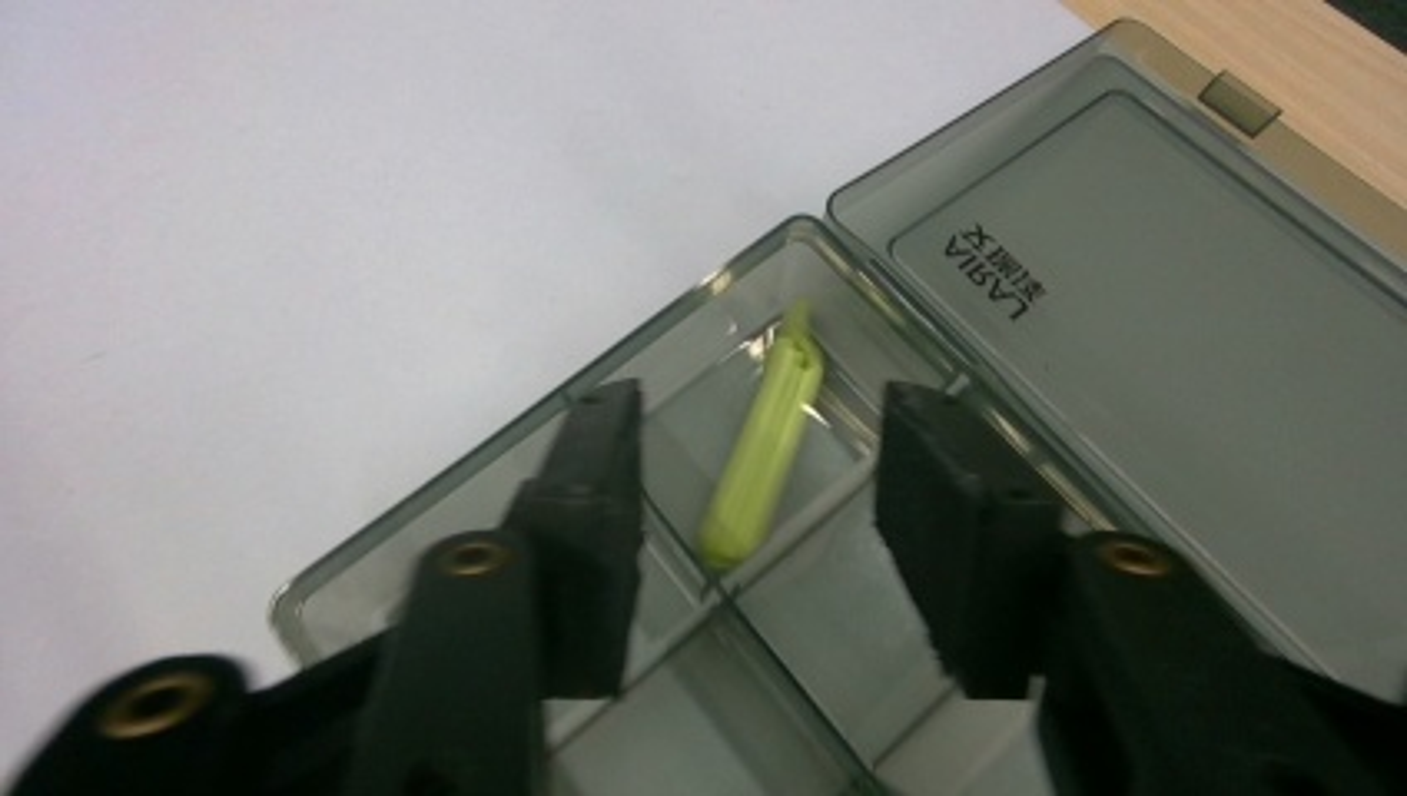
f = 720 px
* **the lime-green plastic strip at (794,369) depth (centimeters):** 17.1
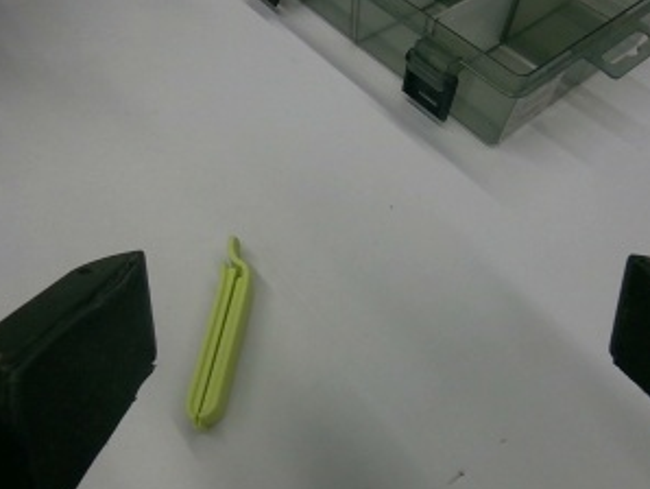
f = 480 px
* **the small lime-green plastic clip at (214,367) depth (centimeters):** 15.6
